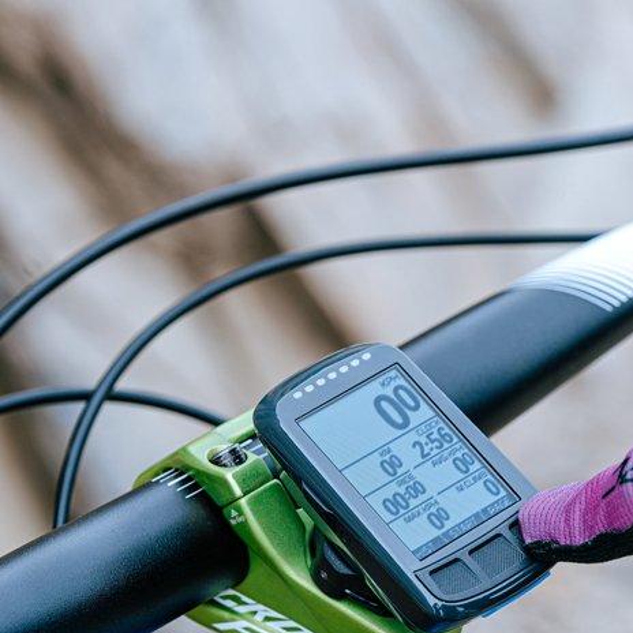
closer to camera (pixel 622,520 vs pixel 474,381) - pixel 622,520
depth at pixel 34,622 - 43 centimetres
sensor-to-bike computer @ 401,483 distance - 43 centimetres
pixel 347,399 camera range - 44 centimetres
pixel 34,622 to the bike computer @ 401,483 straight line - 9 centimetres
